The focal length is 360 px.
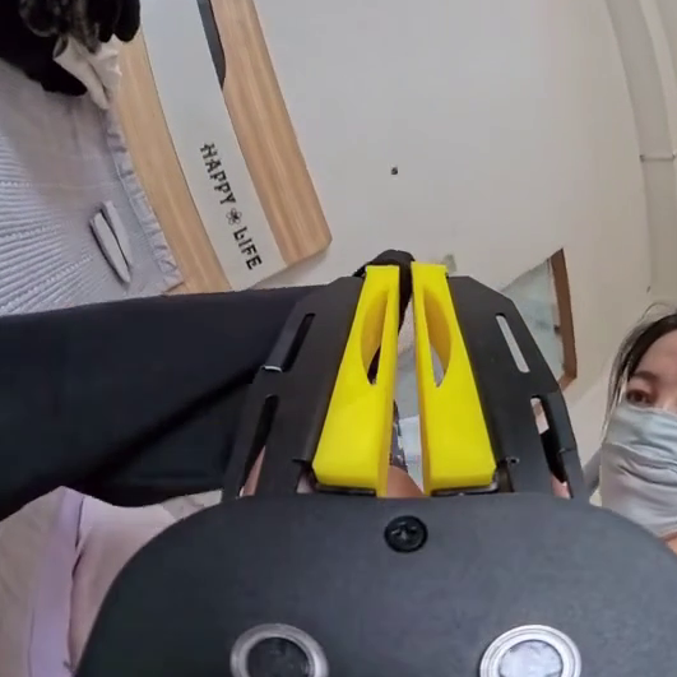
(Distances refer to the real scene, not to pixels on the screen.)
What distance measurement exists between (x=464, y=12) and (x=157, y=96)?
1422 mm

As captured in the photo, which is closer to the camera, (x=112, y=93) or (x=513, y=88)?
(x=112, y=93)

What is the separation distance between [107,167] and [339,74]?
897 millimetres

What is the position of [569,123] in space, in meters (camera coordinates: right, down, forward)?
(1.371, -1.262, 1.571)

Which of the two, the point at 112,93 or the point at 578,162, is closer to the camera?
the point at 112,93

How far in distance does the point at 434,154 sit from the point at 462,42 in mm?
593

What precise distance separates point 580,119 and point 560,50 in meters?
0.472

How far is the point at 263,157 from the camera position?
3.794ft

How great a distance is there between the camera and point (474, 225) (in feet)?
5.260

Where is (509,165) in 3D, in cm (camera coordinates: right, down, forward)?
(86.6, -87.5, 153.8)

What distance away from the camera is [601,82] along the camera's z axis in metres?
1.553

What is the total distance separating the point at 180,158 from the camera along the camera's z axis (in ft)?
3.427

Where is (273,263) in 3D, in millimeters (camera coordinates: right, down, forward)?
(-247, -271, 1319)

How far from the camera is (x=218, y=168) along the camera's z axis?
1.110m

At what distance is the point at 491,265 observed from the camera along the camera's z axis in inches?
68.72

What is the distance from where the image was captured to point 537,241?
1803 millimetres

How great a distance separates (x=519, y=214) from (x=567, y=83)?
3.134 feet

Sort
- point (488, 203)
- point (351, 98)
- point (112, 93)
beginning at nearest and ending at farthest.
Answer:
point (112, 93) → point (351, 98) → point (488, 203)

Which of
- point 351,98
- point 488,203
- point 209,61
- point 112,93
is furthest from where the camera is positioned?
point 488,203

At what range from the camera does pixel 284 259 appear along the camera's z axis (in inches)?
52.48

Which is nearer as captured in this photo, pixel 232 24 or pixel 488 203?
pixel 232 24

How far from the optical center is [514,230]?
1.714 meters

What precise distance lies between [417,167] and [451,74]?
49.1cm
